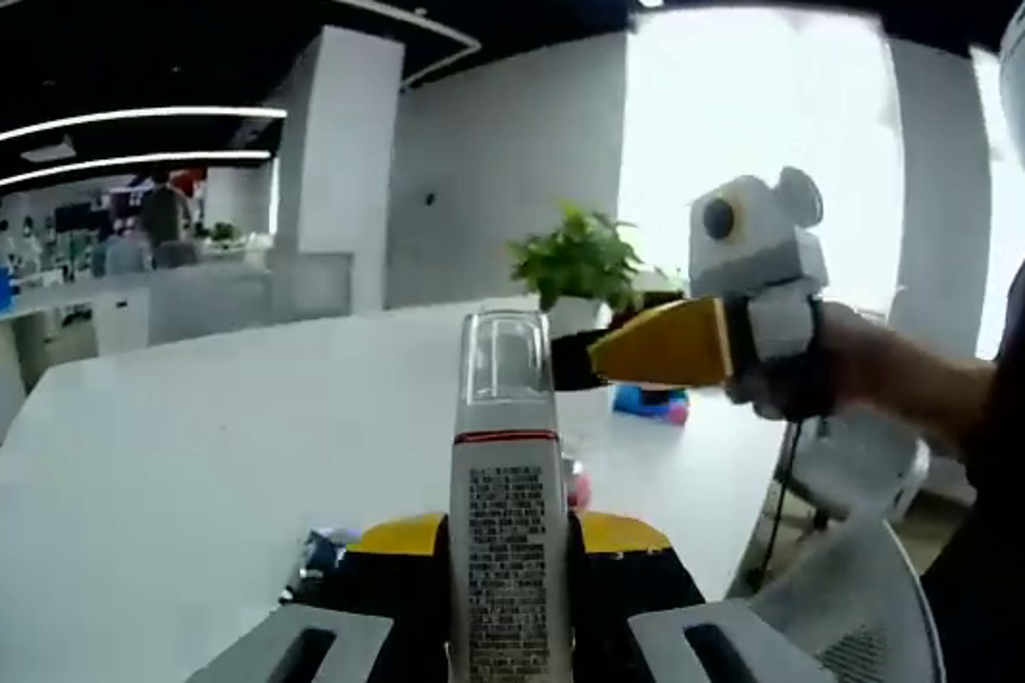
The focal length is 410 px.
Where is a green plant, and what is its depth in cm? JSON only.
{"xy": [579, 260], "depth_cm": 96.4}
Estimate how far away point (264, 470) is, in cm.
42.2
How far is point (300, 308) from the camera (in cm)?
180.0
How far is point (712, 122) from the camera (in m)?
1.70
